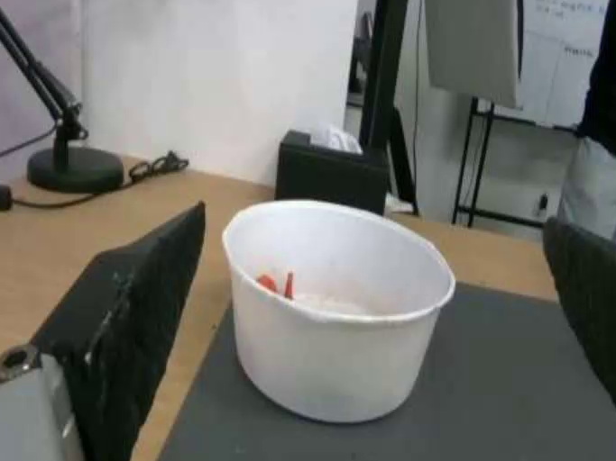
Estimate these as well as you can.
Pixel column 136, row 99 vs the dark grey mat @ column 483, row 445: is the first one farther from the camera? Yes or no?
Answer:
yes
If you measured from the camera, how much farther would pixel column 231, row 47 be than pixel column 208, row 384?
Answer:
Depth difference is 45.5 centimeters.
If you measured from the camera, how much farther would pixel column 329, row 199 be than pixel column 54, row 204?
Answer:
By about 11.9 centimeters.
